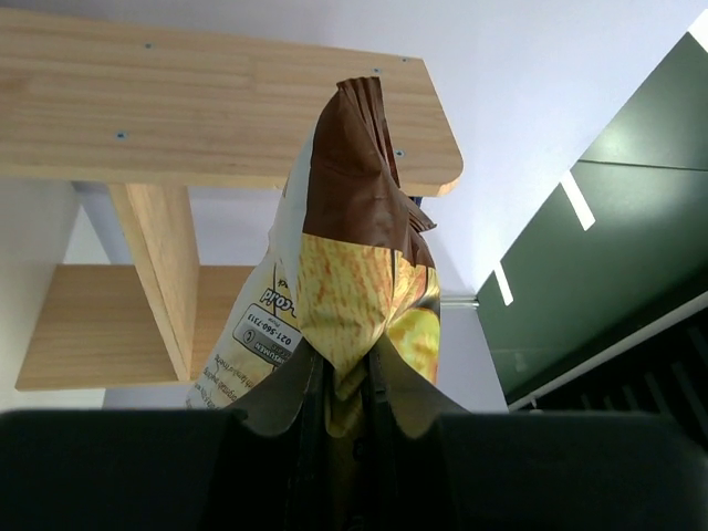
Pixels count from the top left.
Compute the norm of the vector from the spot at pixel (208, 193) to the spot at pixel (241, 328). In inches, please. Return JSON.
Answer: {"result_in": 28.3}
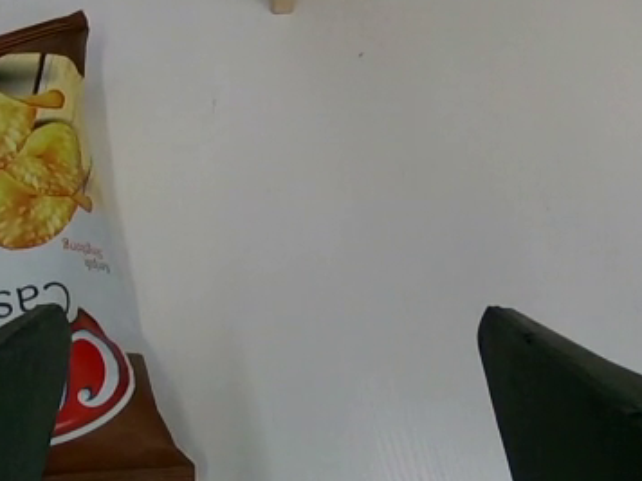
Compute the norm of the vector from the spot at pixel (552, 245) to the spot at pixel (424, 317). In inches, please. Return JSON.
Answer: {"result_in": 3.7}
